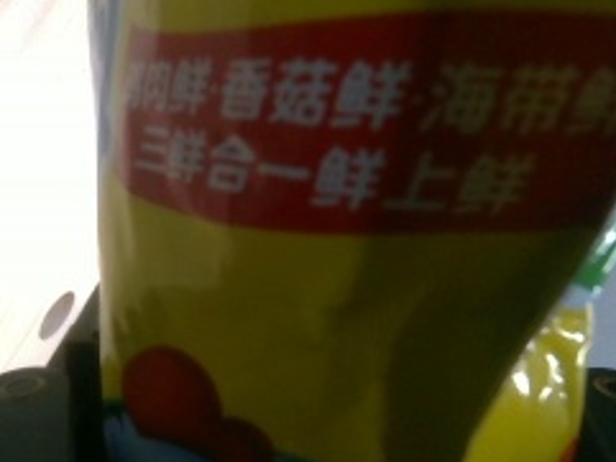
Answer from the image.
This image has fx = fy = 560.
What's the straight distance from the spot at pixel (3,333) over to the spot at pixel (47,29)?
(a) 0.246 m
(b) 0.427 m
(a) 0.246 m
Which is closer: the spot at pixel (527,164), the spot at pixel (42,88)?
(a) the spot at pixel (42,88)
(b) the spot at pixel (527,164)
(b) the spot at pixel (527,164)
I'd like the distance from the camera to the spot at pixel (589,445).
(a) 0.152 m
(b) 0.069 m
(b) 0.069 m
